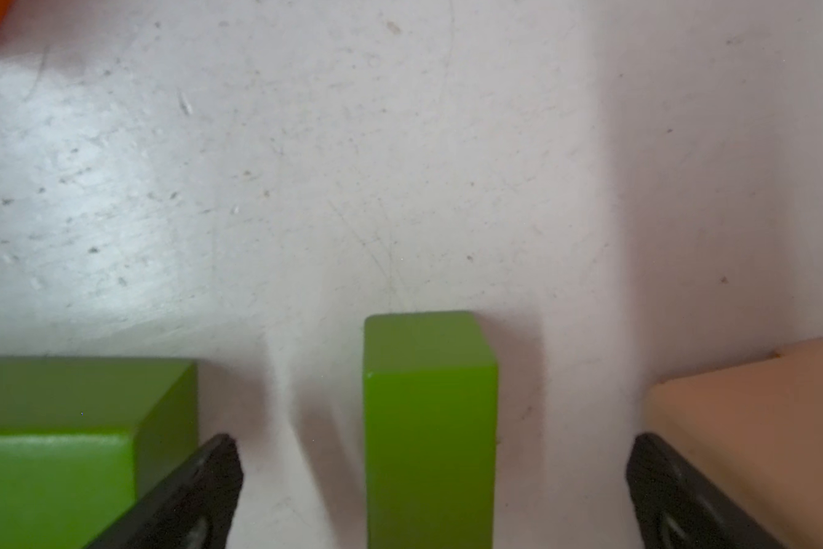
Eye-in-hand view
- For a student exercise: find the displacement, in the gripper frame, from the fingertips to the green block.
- Left 0.003 m, up 0.008 m, forward 0.001 m
